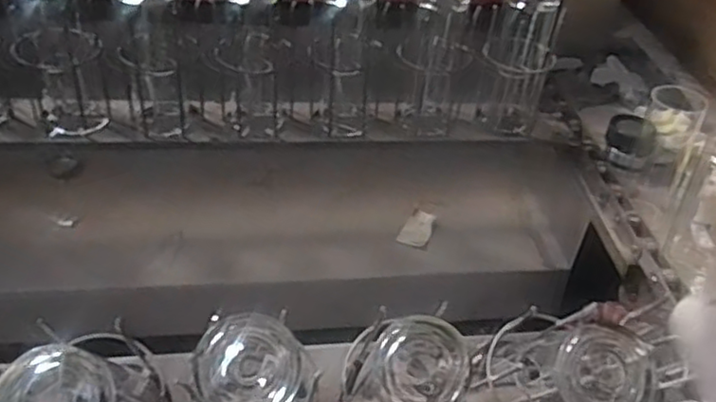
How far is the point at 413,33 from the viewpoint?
0.87m

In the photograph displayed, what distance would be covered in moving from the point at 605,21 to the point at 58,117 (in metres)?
0.93

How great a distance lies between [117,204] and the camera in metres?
1.05

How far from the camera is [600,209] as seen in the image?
878mm

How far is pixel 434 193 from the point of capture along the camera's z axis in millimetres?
1089

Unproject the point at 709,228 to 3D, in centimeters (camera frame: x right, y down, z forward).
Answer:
(45.4, 3.5, 85.1)

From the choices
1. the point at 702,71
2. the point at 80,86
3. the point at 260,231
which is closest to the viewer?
the point at 80,86

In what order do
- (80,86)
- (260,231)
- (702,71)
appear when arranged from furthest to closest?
(702,71) > (260,231) > (80,86)

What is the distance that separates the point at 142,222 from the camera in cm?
103.6

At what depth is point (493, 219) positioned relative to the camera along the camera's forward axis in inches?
42.18

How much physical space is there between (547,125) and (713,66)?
0.40 metres

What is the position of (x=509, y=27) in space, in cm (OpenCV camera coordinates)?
(19.9, -22.8, 87.4)

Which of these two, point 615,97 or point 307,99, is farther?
point 615,97

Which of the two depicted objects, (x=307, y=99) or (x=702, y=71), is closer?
(x=307, y=99)

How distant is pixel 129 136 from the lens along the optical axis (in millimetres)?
862

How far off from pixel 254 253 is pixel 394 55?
348 millimetres

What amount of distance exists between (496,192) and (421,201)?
127mm

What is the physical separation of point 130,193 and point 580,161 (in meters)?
0.68

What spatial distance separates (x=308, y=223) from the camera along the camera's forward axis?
1.06 metres

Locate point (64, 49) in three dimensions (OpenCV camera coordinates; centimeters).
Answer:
(-34.3, -17.8, 81.0)

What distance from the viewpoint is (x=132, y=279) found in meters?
0.90

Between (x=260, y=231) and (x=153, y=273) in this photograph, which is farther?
(x=260, y=231)

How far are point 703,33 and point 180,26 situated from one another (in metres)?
0.89
